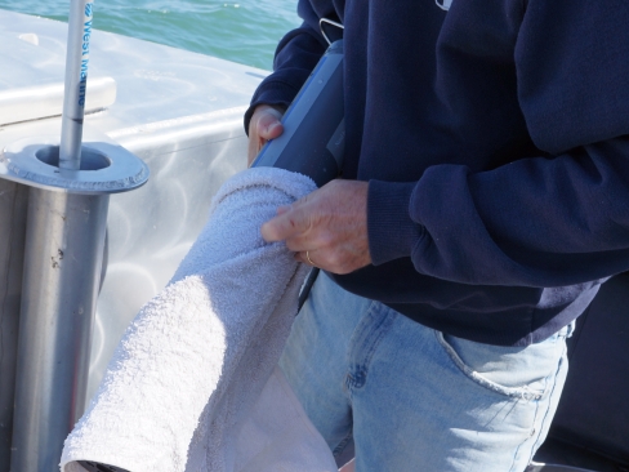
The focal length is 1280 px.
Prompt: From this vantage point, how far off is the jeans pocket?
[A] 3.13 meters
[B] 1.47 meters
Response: [B] 1.47 meters

